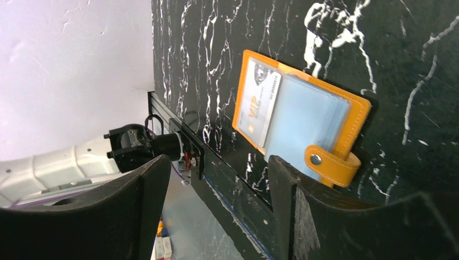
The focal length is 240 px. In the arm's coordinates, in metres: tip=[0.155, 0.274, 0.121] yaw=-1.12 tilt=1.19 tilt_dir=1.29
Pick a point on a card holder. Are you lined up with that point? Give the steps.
Card holder: at (314, 117)
Spot straight below the gripper: (308, 144)
Error right in the picture ≈ -0.003 m
Error up in the picture ≈ 0.021 m
Picture right, in the arm's axes = (cos(yaw), sin(yaw)) = (cos(-1.12), sin(-1.12)) = (0.436, -0.900)
Picture up, in the arm's axes = (-sin(yaw), cos(yaw)) = (0.900, 0.436)
Move = error right × picture right + error up × picture up = -0.003 × (0.436, -0.900) + 0.021 × (0.900, 0.436) = (0.018, 0.012) m
Target = tip + move = (0.155, 0.274) + (0.018, 0.012) = (0.173, 0.286) m
Length of the move = √(0.018² + 0.012²) = 0.022 m
Lined up (within 0.02 m)? 0.022 ≥ 0.02, so no
